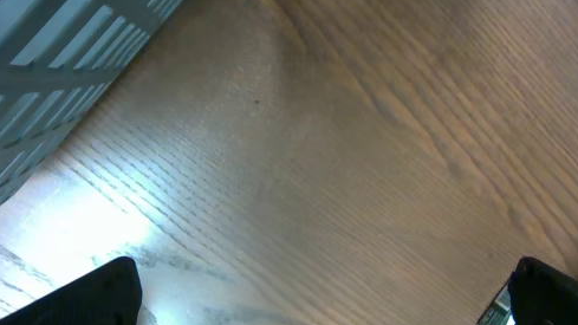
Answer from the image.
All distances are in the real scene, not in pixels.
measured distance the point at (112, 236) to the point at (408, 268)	9.6 inches
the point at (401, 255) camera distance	13.3 inches
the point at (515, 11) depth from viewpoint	12.5 inches
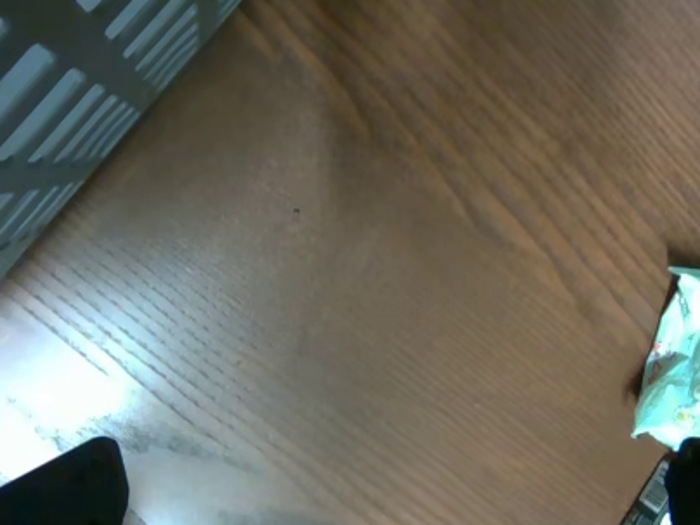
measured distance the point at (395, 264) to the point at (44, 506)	9.6 inches
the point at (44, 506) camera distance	3.1 inches
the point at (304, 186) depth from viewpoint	11.8 inches
